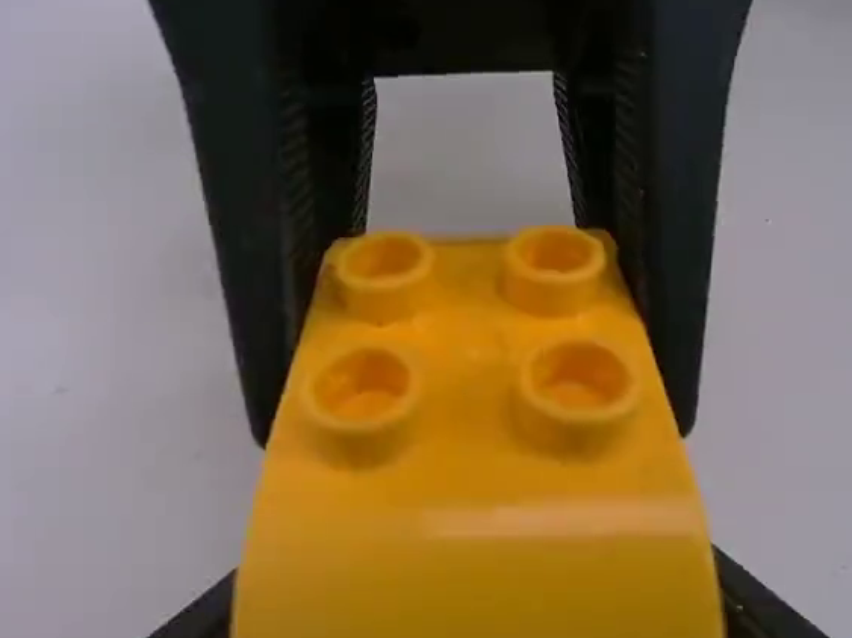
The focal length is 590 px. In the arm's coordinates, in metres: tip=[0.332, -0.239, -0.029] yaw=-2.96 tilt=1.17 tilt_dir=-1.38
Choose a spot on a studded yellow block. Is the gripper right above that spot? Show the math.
Studded yellow block: at (474, 590)
Going straight down, the gripper lands at: (486, 566)
Offset right in the image ≈ 0.001 m
Offset up in the image ≈ -0.019 m
Image right, in the arm's axes = (cos(yaw), sin(yaw)) = (cos(-2.96), sin(-2.96)) = (-0.984, -0.181)
Image up, in the arm's axes = (-sin(yaw), cos(yaw)) = (0.181, -0.984)
Move = offset right × image right + offset up × image up = 0.001 × (-0.984, -0.181) + (-0.019) × (0.181, -0.984) = (-0.004, 0.019) m
Goal = tip + move = (0.332, -0.239) + (-0.004, 0.019) = (0.328, -0.220) m
Distance to move = √((-0.004)² + 0.019²) = 0.019 m
Lined up (within 0.02 m)? 0.019 < 0.02, so yes
